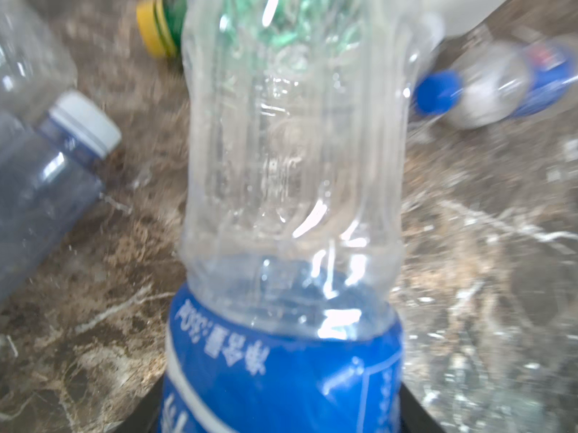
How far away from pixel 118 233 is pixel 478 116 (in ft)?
0.983

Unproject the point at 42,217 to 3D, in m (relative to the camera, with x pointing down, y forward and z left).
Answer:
(0.000, 0.115, 0.123)

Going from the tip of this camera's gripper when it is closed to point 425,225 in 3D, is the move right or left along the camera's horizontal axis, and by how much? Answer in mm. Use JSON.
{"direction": "right", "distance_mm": 124}

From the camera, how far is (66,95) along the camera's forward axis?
0.417 ft

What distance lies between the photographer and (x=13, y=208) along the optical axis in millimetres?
107

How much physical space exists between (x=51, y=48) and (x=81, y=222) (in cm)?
9.4

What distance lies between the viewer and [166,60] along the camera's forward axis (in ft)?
0.609

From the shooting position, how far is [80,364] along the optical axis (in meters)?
0.140

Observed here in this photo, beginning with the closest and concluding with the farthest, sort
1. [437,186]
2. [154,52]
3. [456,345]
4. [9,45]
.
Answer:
1. [9,45]
2. [154,52]
3. [456,345]
4. [437,186]

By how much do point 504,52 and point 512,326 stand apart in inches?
8.50

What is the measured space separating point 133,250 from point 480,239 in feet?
0.946

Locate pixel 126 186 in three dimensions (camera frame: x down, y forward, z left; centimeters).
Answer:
(-1.9, 16.3, 11.3)

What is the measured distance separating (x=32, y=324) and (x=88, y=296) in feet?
0.104

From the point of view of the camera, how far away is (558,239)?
25.5 centimetres

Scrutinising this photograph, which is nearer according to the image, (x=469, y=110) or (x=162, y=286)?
(x=162, y=286)

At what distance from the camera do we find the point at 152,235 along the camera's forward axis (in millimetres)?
162

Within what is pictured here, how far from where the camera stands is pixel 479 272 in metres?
0.224

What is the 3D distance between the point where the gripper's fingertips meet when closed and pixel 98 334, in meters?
0.125

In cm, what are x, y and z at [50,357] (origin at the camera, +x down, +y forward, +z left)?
(7.8, 13.7, 14.2)

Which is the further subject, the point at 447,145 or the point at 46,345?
the point at 447,145

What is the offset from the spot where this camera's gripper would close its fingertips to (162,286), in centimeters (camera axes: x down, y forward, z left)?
(-0.7, 6.4, 7.9)

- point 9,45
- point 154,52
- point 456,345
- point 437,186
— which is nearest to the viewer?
point 9,45

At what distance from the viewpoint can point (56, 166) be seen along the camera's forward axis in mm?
113

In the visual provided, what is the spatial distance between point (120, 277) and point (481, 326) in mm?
285

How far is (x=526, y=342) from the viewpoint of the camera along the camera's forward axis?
224 millimetres

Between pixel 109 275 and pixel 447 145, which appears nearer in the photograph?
pixel 109 275

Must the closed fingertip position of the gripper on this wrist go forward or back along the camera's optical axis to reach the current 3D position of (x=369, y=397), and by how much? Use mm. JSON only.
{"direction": "back", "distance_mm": 33}
